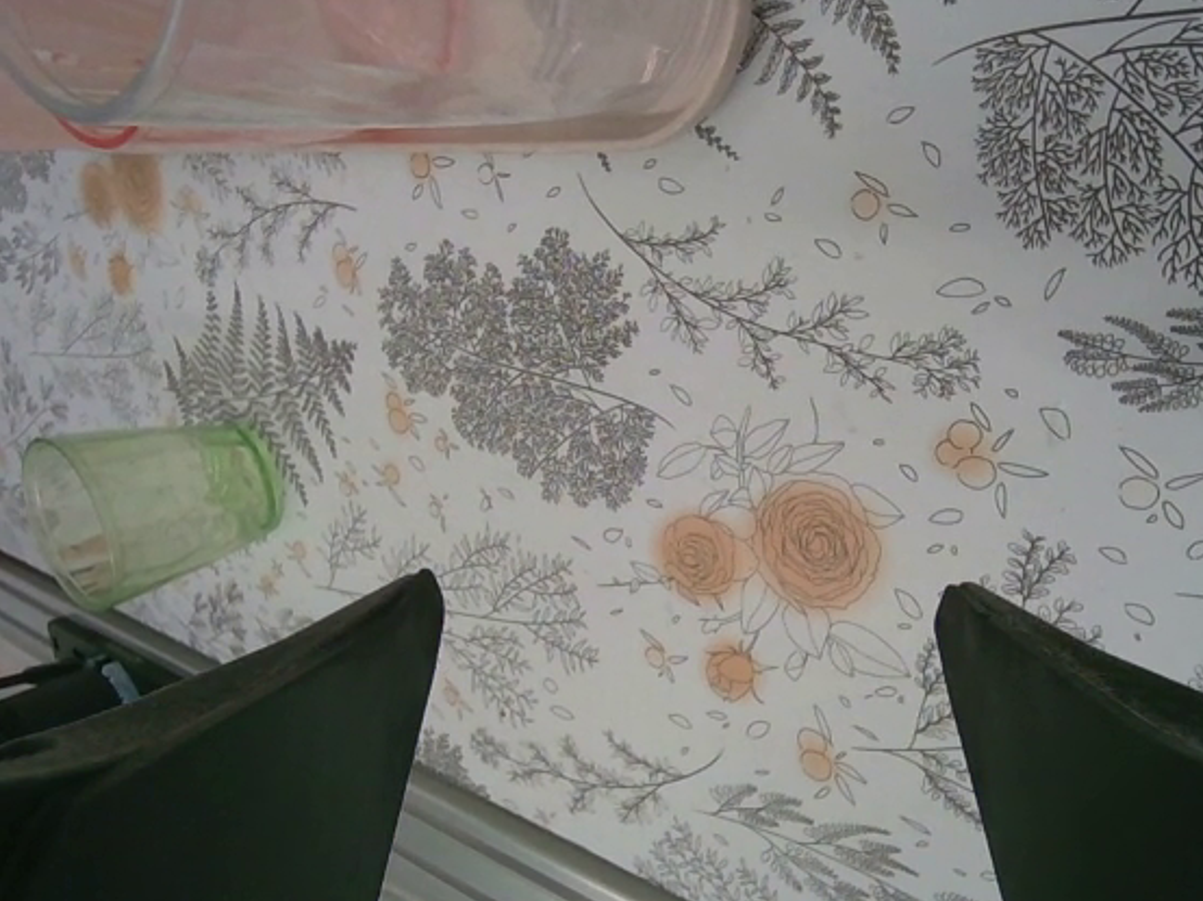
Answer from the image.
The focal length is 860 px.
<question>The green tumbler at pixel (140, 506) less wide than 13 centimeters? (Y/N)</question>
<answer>Y</answer>
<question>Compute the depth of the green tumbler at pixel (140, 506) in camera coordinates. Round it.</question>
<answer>33 centimeters</answer>
